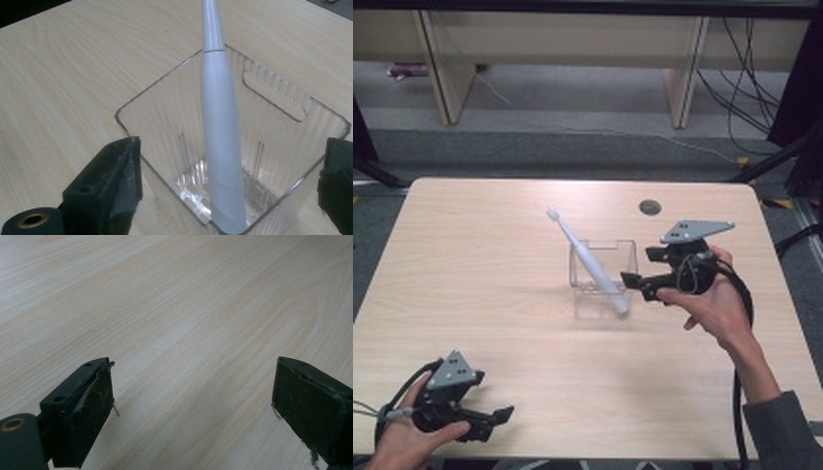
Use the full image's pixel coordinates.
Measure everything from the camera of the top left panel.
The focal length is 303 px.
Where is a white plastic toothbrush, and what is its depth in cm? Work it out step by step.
Location: (220, 137)
Edge pixels: (202, 104), (236, 101)
Apparent size = √((236 - 202)² + (104 - 101)²) = 34 px
Actual size ≈ 2.2 cm
Distance from the camera = focal length × actual size / apparent size = 303 × 2.2 / 34 = 19.6 cm
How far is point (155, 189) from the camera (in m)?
0.234
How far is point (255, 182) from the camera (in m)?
0.268
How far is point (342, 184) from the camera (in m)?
0.087
